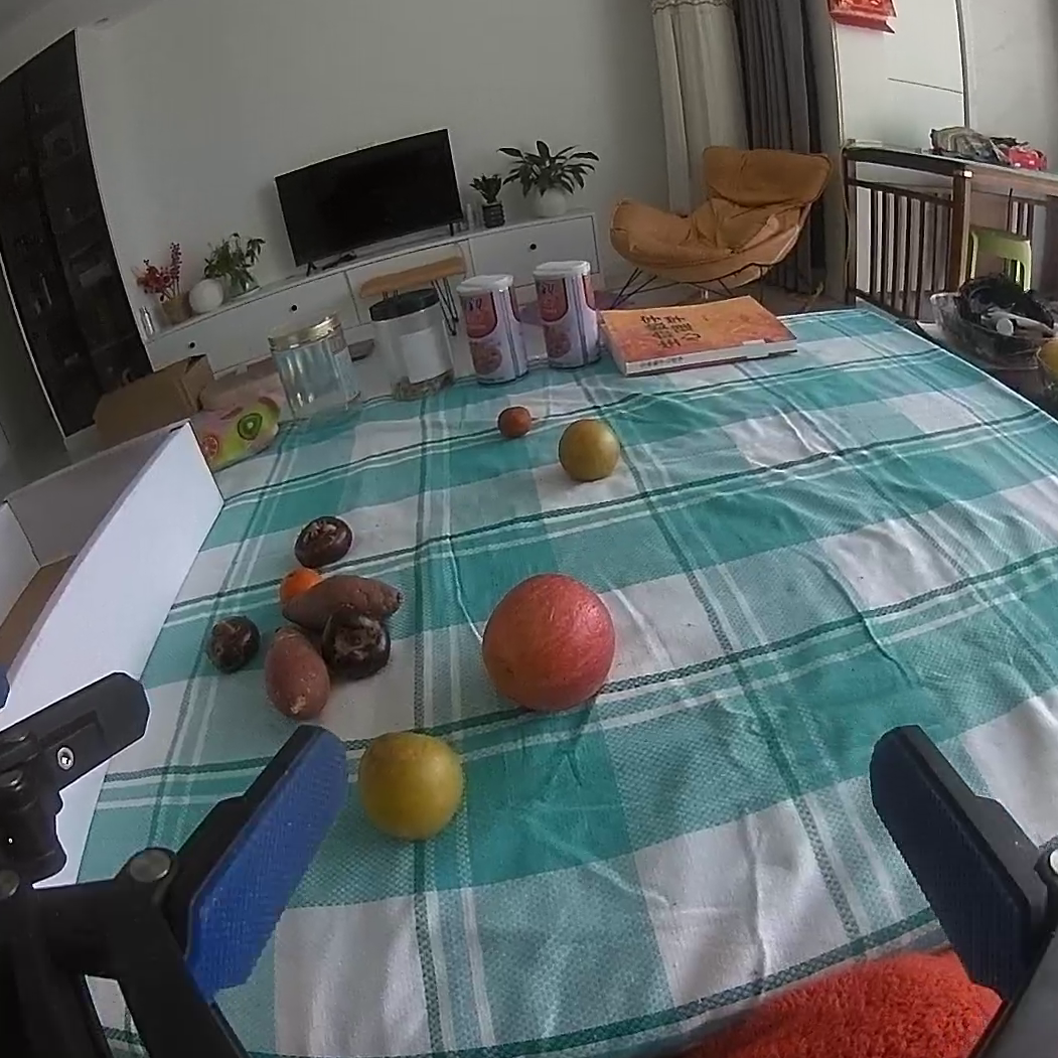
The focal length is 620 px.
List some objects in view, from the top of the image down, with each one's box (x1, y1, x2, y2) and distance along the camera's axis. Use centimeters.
1. black flat-screen television: [275, 129, 463, 265]; 245.2 cm
2. green potted plant: [499, 140, 599, 217]; 255.4 cm
3. orange lounge chair: [610, 146, 830, 305]; 207.5 cm
4. green potted plant: [470, 174, 504, 229]; 254.8 cm
5. green potted plant: [204, 233, 264, 297]; 242.5 cm
6. white pink can: [534, 261, 602, 367]; 65.8 cm
7. white pink can: [456, 275, 528, 383]; 66.7 cm
8. orange book: [600, 296, 796, 375]; 68.0 cm
9. clear glass jar: [269, 315, 359, 418]; 63.6 cm
10. yellow-green round fruit: [559, 419, 620, 481]; 48.1 cm
11. dark brown mushroom: [295, 516, 352, 570]; 44.4 cm
12. red pomegranate: [482, 574, 615, 712]; 28.6 cm
13. sweet potato: [282, 575, 403, 634]; 37.0 cm
14. dark brown mushroom: [322, 611, 391, 679]; 34.9 cm
15. yellow-green round fruit: [358, 732, 463, 841]; 24.9 cm

